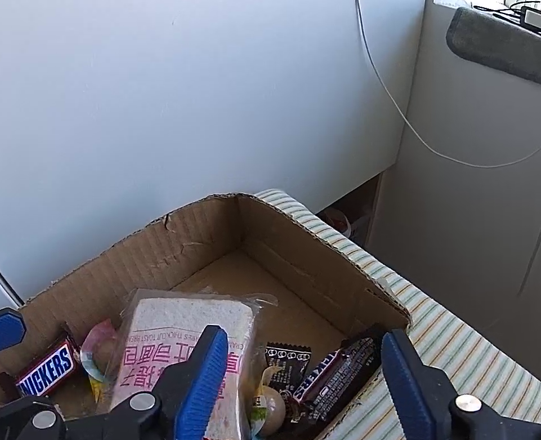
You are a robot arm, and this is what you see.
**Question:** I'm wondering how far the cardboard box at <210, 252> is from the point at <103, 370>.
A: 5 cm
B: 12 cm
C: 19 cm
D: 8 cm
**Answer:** B

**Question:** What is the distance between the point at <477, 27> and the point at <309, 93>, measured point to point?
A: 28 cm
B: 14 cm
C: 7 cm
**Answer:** A

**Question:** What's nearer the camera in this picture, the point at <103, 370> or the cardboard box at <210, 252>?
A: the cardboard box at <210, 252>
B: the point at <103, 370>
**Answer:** B

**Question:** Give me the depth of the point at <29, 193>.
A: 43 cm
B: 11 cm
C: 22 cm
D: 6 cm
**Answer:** C

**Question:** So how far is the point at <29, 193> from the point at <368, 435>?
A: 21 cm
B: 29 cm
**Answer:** B

